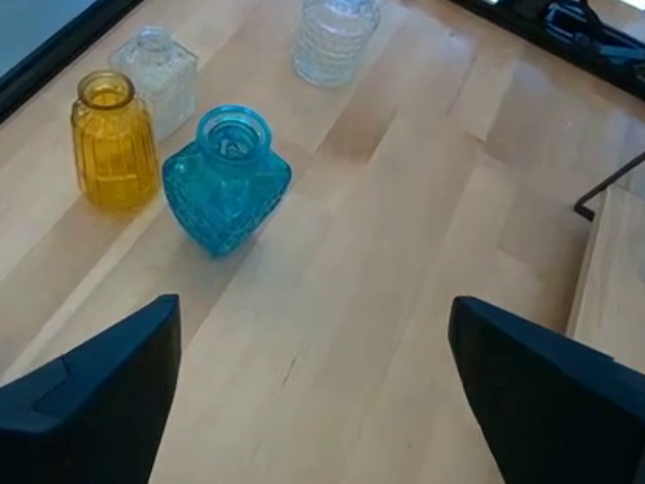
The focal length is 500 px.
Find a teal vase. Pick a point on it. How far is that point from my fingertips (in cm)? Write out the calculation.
Where the fingertips would meet: pixel (315, 315), depth ≈ 11.0 cm
Teal vase: pixel (226, 184), depth ≈ 32.8 cm
Forward = object depth − fingertip depth = 32.8 − 11.0 = 21.8 cm
Right of the fingertips ≈ -3.8 cm
Down from the fingertips ≈ -4.7 cm
Straight-line distance = √(forward² + right² + down²) = √(21.8² + (-3.8)² + (-4.7)²) = 22.6 cm
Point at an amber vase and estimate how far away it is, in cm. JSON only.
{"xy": [115, 140], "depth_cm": 35.1}
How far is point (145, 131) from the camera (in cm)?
36.6
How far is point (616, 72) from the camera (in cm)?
59.6
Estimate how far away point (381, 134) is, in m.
0.503
